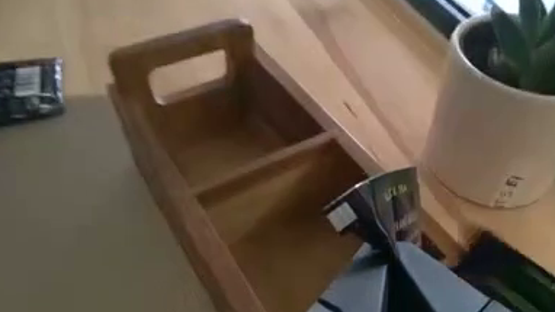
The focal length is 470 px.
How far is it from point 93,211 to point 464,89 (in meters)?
0.187

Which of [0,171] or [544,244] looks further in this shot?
[0,171]

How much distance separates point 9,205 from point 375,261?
8.56 inches

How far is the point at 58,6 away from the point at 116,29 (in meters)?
0.060

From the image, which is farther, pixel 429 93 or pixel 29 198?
pixel 429 93

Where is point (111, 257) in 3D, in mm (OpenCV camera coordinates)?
(-74, 46, 222)

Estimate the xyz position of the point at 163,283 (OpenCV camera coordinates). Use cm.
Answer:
(-4.9, 5.6, 21.1)

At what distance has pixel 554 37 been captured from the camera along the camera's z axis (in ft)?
0.637

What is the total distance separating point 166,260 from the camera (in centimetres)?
21.9

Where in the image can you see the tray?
[220,171]

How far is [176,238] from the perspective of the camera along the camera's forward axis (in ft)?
0.739

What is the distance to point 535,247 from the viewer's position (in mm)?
212

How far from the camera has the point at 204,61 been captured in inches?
13.15

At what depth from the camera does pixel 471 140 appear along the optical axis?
21.8 centimetres

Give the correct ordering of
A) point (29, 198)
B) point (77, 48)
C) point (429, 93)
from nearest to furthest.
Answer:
point (29, 198) → point (429, 93) → point (77, 48)

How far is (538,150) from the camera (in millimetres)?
204

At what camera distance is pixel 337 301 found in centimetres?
7.2

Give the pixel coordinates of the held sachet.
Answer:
(378, 208)

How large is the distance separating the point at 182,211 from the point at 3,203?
122 mm
